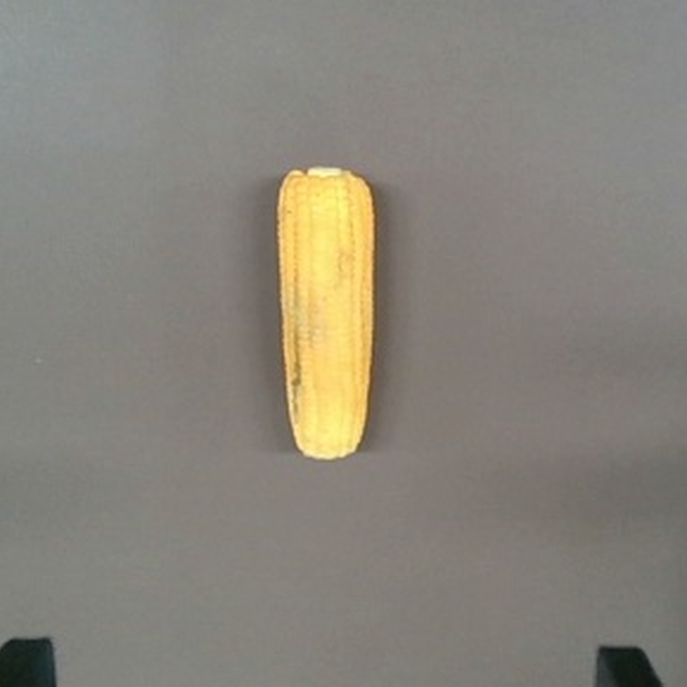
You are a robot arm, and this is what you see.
Please check if the corn's width goes beyond 3 cm.
A) Yes
B) No

A

Measure the corn for me, longest side.
A) 28.3 cm
B) 15.4 cm

B

